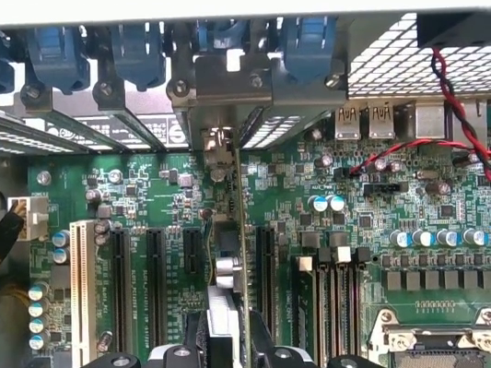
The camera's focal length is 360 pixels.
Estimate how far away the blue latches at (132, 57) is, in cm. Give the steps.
Physical size: about 1.1 cm
Opposite edges: (114, 60), (160, 53)
Apparent size = sqrt((160 - 114)^2 + (60 - 53)^2) = 47 px
Distance = focal length * physical size / apparent size = 360 * 1.1 / 47 = 8.4 cm
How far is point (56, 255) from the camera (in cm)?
20.3
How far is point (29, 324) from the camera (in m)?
0.216
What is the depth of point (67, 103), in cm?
10.3
